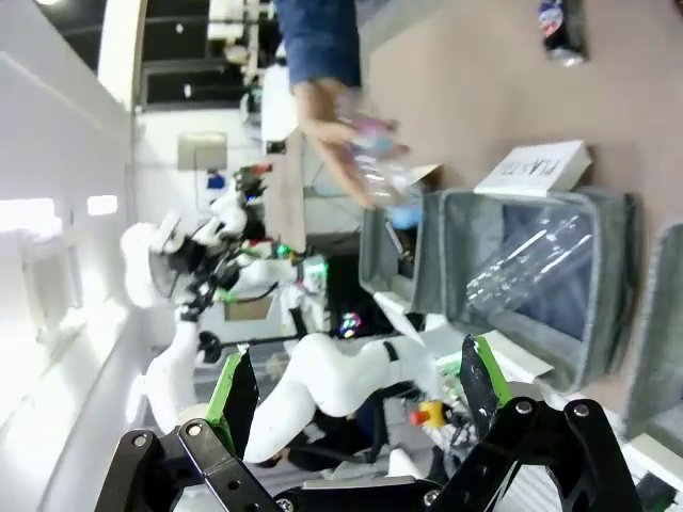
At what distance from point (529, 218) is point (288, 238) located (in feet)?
5.378

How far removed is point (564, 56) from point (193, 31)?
597.4 centimetres

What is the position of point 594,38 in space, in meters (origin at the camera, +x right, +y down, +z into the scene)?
(0.310, -0.275, 0.348)

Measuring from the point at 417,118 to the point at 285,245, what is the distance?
1.449 m

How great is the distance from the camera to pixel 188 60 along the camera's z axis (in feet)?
15.846

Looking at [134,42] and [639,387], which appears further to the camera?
[134,42]

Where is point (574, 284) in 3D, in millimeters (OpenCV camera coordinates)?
(302, 27, 444)

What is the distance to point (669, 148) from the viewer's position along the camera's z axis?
291 millimetres

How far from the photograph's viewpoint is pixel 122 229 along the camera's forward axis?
4.253 meters

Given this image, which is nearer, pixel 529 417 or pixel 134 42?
pixel 529 417

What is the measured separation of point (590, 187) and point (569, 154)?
45 mm

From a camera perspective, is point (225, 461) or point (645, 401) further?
point (645, 401)

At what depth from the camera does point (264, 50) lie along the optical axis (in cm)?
418.8

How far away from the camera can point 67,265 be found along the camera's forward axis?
2.570 m

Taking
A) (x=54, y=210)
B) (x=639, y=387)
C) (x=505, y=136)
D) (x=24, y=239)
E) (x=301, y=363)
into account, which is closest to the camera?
(x=639, y=387)

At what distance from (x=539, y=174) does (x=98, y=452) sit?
3413mm

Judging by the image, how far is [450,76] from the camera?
64.8 centimetres

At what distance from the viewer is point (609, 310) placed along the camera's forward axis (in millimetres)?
336

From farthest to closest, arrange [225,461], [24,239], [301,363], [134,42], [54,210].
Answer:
[134,42] → [54,210] → [24,239] → [301,363] → [225,461]

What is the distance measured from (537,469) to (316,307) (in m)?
1.380

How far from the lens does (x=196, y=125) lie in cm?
498.6

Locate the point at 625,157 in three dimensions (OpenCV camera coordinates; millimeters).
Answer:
(324, -121, 350)

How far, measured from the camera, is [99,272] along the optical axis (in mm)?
3352
